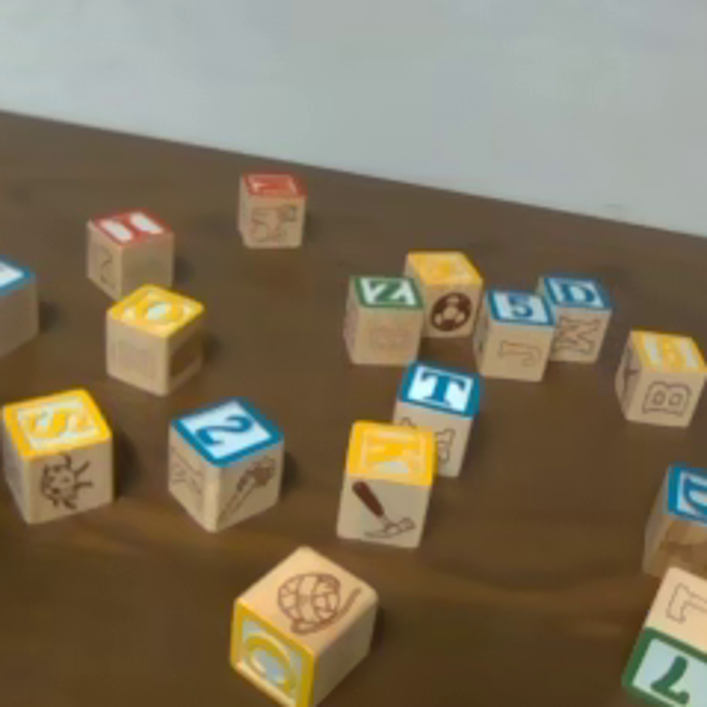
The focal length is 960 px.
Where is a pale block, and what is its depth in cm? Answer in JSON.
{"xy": [54, 430], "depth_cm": 31.8}
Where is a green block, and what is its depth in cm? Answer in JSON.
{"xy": [678, 678], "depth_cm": 29.4}
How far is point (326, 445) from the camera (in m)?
0.39
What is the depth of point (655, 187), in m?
0.61
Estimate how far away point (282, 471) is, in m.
0.37
